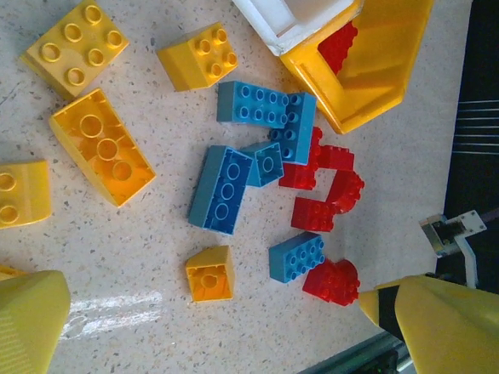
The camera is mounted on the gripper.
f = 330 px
Would a right-to-left scan of this photo reach the yellow lego at (74, 51) before the yellow square brick at (210, 269)? no
Someone behind the camera is looking at the yellow square brick at (210, 269). Which way should they turn their head to see the yellow lego at (74, 51), left or right? left
With y measured upward from the image's bottom edge, which of the yellow square brick at (210, 269) or the yellow lego at (74, 51) comes first when sorting by y descending? the yellow lego
A curtain is raised over the photo from its bottom edge. Which of the yellow lego at (74, 51) or the yellow square brick at (210, 269) gets covered first? the yellow square brick
